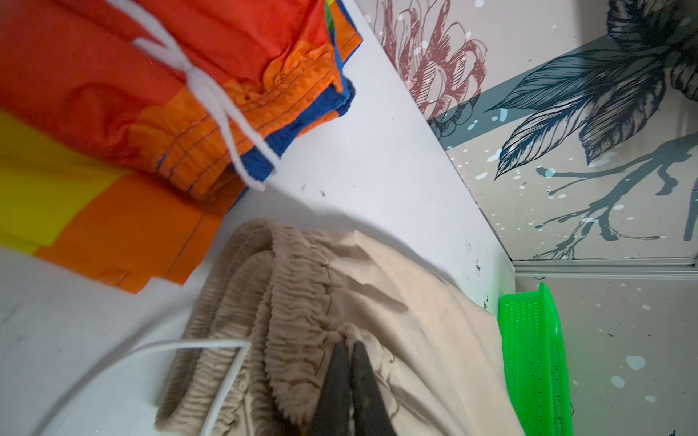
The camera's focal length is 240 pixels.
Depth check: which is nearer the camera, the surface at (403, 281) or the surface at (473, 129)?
The surface at (403, 281).

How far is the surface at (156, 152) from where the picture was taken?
0.127 m.

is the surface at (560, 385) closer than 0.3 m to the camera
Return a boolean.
False

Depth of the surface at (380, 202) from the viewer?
0.315 m.

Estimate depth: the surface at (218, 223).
0.135 m.

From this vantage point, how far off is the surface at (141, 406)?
0.132 m.

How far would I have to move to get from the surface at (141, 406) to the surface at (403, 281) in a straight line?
0.208 m.

